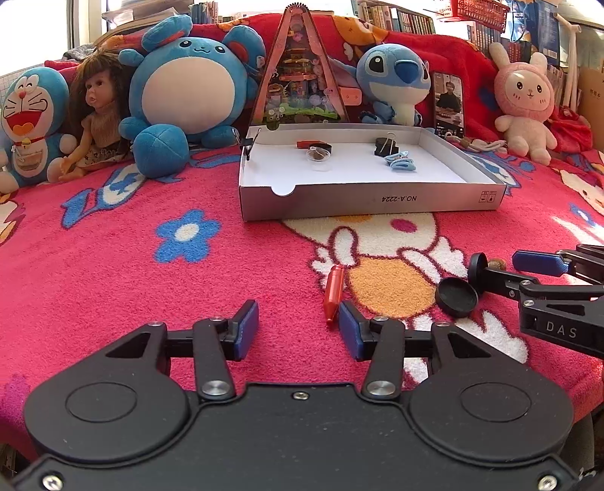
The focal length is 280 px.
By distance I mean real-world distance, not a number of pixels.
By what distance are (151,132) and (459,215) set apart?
383 mm

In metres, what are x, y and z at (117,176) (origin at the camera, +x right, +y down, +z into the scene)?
(-0.269, -0.091, 0.346)

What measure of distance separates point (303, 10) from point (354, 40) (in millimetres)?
168

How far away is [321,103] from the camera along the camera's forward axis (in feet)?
1.45

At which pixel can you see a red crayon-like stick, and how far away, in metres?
(334, 293), 0.172 metres

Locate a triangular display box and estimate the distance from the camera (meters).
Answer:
(298,76), 0.419 meters

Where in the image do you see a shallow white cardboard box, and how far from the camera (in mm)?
[374,198], 251 mm

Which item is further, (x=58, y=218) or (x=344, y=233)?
(x=58, y=218)

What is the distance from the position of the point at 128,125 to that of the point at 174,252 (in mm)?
271

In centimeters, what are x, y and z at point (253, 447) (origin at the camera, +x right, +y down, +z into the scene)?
(-0.9, 3.9, 4.2)

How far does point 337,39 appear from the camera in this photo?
462 mm

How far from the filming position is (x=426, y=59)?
484 mm

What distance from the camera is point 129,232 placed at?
23.8cm

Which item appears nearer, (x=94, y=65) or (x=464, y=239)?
(x=464, y=239)

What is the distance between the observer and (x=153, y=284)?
188mm

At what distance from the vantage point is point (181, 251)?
0.721 feet

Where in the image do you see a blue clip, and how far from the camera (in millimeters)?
[401,161], 348 millimeters

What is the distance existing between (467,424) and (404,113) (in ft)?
1.67

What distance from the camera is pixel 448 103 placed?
0.51 m

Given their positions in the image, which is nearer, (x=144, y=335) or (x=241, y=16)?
(x=144, y=335)

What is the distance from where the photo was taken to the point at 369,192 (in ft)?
0.81
